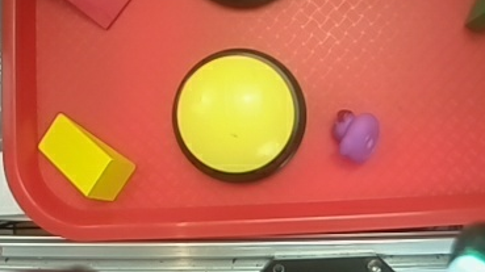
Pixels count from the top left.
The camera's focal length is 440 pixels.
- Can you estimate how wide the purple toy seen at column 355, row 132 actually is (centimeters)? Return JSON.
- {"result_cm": 2.9}
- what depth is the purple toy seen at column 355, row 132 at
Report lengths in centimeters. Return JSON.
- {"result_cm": 27.4}
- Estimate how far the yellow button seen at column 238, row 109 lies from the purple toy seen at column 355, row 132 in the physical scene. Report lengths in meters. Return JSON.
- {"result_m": 0.075}
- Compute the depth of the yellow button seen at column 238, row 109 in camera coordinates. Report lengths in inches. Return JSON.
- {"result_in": 10.1}
